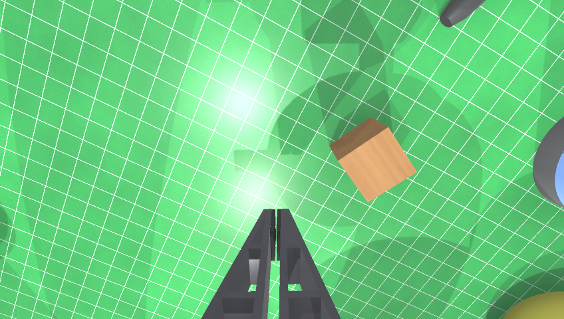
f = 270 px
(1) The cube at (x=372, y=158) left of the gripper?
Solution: No.
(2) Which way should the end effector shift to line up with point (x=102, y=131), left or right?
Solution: Left.
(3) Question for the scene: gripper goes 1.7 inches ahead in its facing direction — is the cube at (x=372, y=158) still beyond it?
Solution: No.
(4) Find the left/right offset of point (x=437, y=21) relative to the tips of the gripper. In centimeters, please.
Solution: 8.5 centimeters right.
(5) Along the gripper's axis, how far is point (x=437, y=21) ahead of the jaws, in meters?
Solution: 0.048 meters.
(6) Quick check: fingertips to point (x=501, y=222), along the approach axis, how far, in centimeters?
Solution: 5.0 centimeters.
